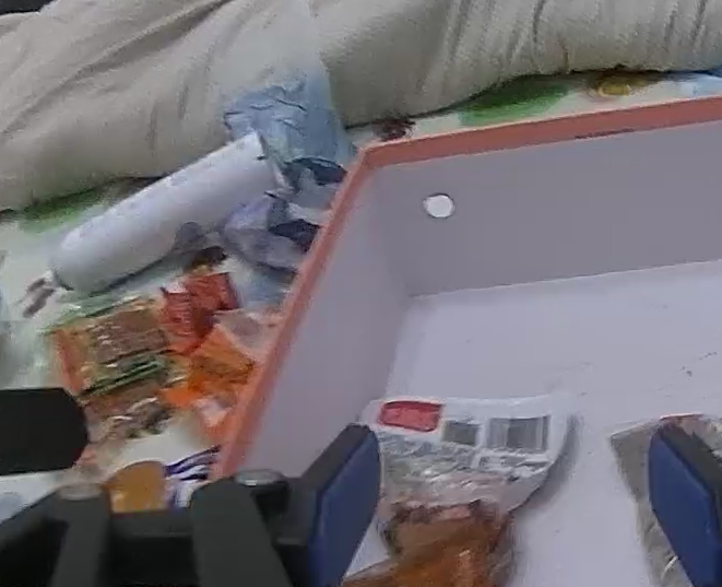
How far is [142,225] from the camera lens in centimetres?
66.8

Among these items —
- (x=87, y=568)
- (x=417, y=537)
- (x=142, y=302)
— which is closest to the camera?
(x=87, y=568)

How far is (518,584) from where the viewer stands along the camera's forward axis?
1.172 feet

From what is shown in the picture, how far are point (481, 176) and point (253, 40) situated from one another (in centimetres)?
40.4

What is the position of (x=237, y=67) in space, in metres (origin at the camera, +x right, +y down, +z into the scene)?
(-0.130, -0.226, 0.797)

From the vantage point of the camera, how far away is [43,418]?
0.164 metres

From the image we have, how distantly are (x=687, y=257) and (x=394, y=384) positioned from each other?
207 millimetres

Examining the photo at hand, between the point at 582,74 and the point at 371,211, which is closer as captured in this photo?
the point at 371,211

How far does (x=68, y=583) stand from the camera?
7.5 cm

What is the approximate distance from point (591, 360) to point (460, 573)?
0.182 meters

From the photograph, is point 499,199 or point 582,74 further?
point 582,74

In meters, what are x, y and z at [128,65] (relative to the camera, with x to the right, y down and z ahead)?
(-0.268, -0.249, 0.863)

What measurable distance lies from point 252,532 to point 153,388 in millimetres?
494

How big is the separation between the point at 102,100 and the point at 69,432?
29.27 inches

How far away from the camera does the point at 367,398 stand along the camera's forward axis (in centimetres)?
46.6

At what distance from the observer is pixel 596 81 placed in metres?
0.754

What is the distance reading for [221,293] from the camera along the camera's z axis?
1.952 feet

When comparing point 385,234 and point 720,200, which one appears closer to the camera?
point 720,200

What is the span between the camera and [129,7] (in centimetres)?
88.5

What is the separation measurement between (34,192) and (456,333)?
0.579 meters

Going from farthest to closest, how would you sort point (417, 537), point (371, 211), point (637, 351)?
1. point (371, 211)
2. point (637, 351)
3. point (417, 537)

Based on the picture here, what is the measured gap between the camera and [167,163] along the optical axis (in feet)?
2.723

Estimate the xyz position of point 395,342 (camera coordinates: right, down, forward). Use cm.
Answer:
(2.2, 3.1, 52.0)
